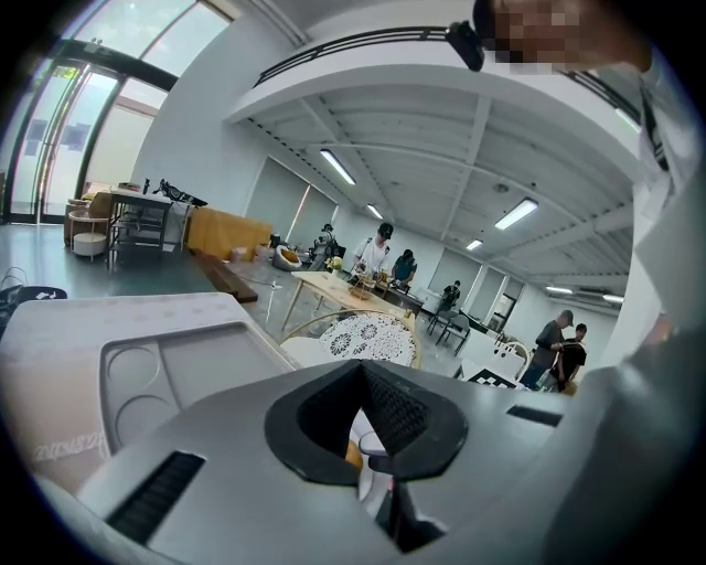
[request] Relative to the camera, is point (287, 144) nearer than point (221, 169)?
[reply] No.
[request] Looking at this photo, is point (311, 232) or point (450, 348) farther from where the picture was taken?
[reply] Point (311, 232).
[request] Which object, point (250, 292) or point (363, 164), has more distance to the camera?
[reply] Point (363, 164).
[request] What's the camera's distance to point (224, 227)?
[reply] 2.67 metres.
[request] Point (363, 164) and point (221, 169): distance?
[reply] 2.66 metres.
